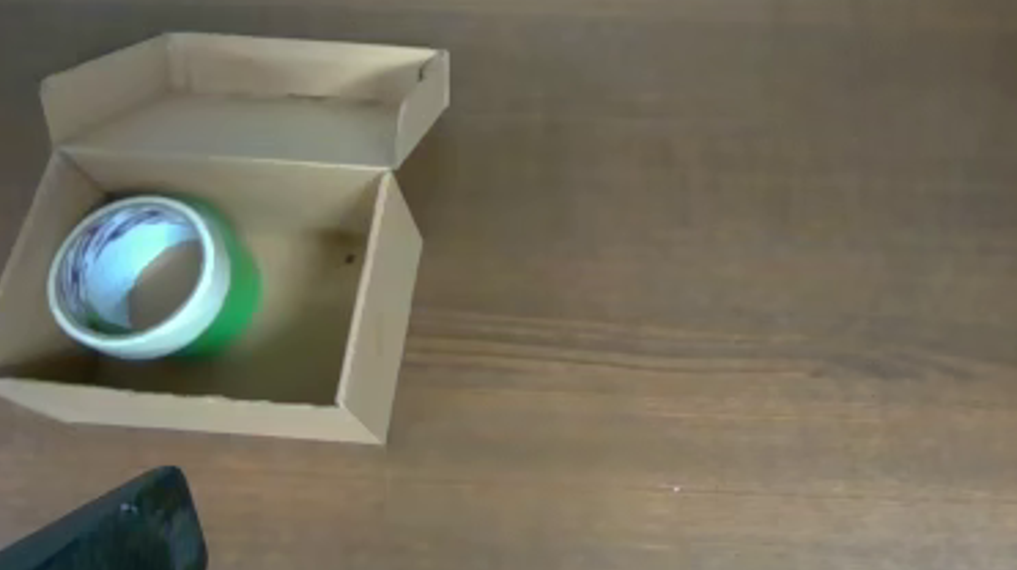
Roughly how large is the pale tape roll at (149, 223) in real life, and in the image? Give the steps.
True size: about 9.3 cm
Opposite edges: (128, 356), (155, 194)
Apparent size = sqrt((155 - 128)^2 + (356 - 194)^2) = 164 px
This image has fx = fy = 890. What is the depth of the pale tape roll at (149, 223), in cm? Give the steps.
Depth = focal length * true size / apparent size = 890 * 9.3 / 164 = 50.5 cm
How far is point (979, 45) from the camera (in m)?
0.676
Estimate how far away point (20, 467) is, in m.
0.515
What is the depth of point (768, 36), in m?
0.672
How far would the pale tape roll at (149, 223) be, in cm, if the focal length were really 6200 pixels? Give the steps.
Depth = focal length * true size / apparent size = 6200 * 9.3 / 164 = 351.6 cm
